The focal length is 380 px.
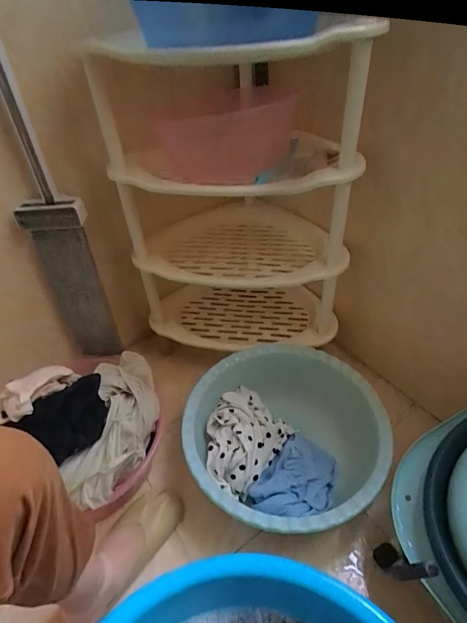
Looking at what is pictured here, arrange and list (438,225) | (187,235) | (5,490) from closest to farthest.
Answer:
(5,490) → (438,225) → (187,235)

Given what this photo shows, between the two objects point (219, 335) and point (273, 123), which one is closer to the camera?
point (273, 123)

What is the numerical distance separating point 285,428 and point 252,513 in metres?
0.227

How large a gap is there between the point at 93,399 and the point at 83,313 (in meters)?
0.295

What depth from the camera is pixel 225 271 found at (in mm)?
822

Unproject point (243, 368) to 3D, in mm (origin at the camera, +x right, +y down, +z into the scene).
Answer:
(21, 125, 829)

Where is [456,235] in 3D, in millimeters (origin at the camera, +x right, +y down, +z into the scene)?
(371, -126, 629)

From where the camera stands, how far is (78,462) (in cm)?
61.0

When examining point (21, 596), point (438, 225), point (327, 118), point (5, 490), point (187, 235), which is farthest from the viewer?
point (187, 235)

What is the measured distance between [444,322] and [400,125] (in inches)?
14.66

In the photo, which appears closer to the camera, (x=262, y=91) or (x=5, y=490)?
(x=5, y=490)

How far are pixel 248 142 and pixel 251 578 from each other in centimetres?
72.4

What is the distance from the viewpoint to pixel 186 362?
977mm

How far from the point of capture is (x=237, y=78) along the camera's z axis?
0.775 m

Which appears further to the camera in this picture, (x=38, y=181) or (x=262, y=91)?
(x=262, y=91)

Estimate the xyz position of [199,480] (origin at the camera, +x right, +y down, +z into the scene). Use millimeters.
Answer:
(-58, 288, 646)

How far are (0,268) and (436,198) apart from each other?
2.683 feet

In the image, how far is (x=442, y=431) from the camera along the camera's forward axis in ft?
1.928

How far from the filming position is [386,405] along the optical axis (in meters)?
0.871

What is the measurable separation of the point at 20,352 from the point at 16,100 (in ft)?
1.662

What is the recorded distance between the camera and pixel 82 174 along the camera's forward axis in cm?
87.2

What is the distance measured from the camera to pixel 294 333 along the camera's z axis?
37.01 inches

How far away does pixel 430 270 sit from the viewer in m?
0.714
